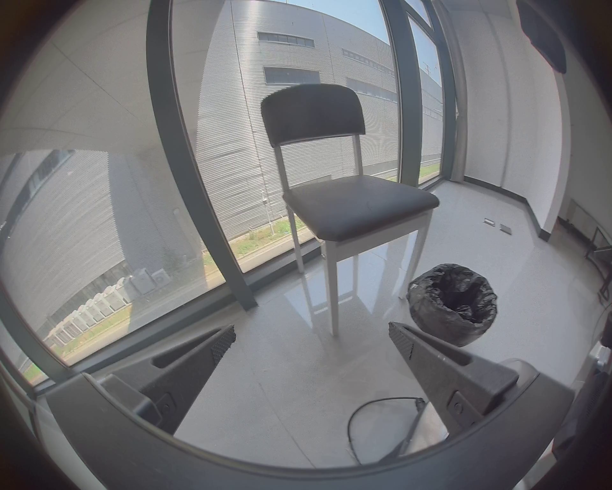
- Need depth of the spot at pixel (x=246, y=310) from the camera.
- It's roughly 68.2 centimetres from the lens.
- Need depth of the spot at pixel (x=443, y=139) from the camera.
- It's roughly 165.8 centimetres from the lens.
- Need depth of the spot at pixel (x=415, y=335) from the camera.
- It's roughly 6.1 centimetres from the lens.
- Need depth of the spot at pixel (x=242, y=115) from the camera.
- It's roughly 49.3 centimetres from the lens.
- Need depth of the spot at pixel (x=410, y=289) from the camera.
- It's roughly 45.4 centimetres from the lens.
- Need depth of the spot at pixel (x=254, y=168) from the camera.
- It's roughly 61.9 centimetres from the lens.
